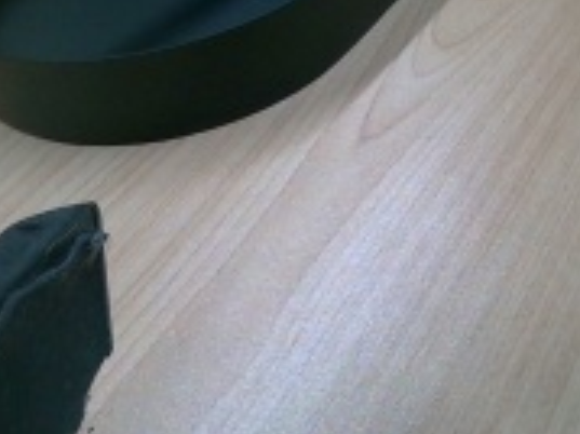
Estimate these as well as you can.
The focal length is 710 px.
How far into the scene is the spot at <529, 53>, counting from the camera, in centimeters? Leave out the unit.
20.7
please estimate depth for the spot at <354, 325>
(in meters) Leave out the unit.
0.156
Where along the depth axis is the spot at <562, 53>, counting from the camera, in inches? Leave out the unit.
8.1
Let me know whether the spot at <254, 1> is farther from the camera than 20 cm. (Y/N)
Y.
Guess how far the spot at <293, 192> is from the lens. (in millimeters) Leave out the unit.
185
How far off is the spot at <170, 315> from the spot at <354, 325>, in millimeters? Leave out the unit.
43
